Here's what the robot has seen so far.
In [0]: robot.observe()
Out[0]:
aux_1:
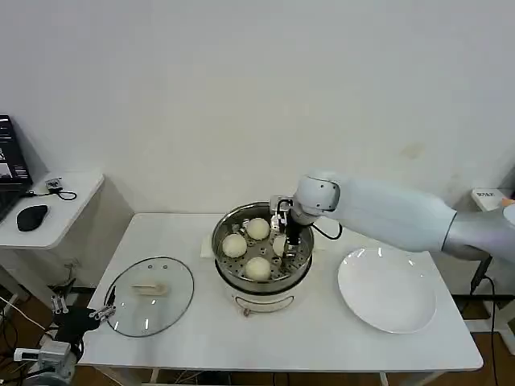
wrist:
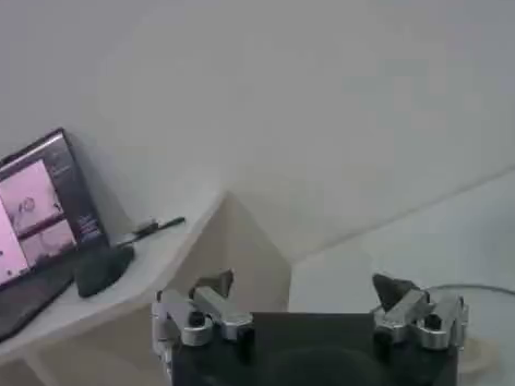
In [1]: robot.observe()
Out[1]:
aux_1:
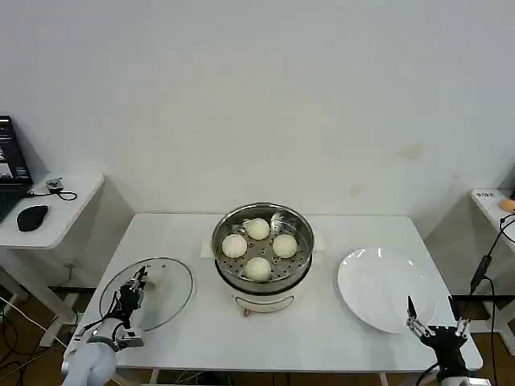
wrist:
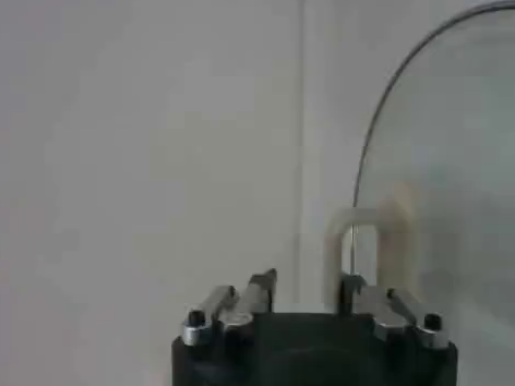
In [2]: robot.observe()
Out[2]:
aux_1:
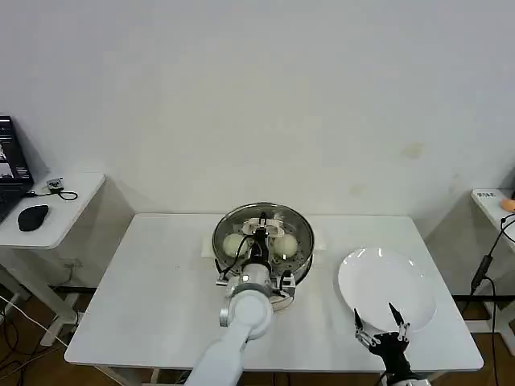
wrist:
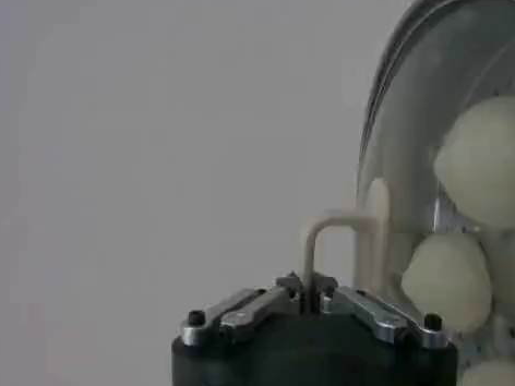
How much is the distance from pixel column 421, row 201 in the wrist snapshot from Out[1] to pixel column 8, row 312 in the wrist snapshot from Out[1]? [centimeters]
roughly 57.0 cm
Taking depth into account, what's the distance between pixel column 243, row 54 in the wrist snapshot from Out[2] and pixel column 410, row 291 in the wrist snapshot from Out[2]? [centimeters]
roughly 36.5 cm
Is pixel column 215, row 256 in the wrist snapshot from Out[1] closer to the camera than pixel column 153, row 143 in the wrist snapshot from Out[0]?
yes
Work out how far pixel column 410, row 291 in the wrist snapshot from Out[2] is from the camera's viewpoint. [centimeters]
roughly 26.2 cm
